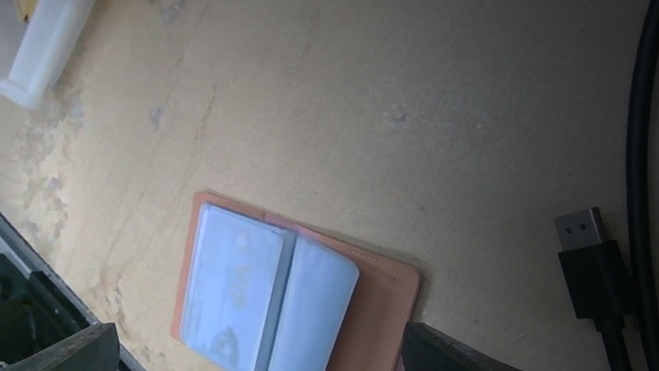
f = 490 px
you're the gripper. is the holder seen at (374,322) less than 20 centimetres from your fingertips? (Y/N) Y.
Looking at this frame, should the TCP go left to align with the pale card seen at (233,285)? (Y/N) Y.
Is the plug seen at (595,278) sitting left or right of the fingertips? Right.
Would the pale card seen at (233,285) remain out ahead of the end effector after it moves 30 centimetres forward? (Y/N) N.
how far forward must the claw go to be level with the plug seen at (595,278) 3.0 centimetres.
